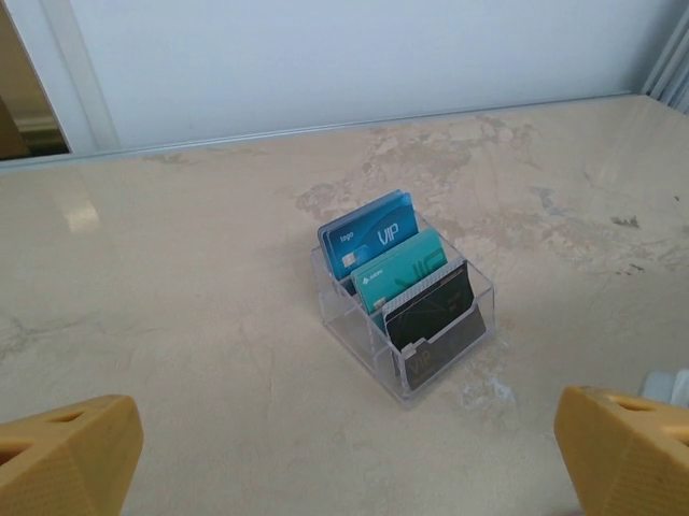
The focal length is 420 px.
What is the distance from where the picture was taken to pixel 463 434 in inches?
11.08

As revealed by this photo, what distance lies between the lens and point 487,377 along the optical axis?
31.4 centimetres

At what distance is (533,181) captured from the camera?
509mm

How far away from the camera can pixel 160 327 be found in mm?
332

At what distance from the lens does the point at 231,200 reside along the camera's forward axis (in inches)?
17.87

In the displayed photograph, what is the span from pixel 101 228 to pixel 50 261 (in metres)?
0.055

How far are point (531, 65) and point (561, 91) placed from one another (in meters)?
0.107

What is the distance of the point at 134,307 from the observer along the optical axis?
0.344 m

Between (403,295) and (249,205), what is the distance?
224mm

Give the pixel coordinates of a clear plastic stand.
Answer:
(394, 359)

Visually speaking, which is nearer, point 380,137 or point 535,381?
point 535,381

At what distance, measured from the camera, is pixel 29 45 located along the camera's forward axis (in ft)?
1.596

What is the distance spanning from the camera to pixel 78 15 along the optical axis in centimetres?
48.1

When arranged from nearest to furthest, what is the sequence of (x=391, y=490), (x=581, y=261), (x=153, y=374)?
(x=391, y=490)
(x=153, y=374)
(x=581, y=261)

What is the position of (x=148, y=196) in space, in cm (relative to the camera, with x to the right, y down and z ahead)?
(-20.9, -6.4, 45.3)

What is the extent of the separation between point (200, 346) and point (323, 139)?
0.337 meters

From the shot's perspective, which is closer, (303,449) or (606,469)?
(606,469)

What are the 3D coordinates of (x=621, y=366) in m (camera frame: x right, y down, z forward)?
(0.221, 0.087, 0.325)
